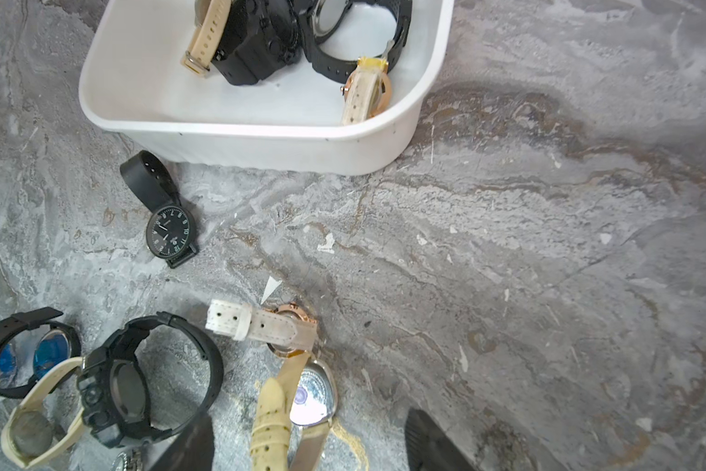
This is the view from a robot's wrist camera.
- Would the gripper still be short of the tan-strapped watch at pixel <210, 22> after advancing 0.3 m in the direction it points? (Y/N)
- N
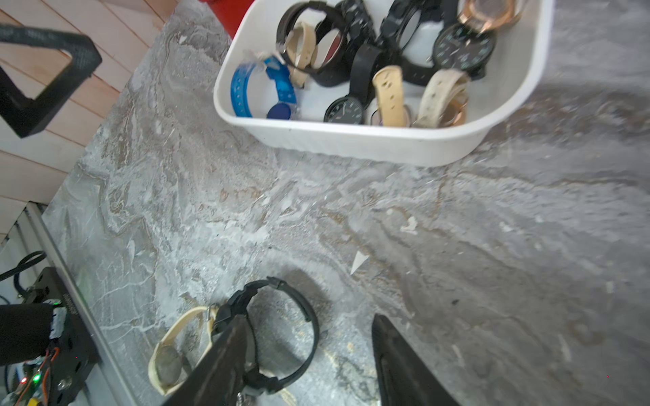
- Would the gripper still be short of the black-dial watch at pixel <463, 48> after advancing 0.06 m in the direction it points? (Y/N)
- Y
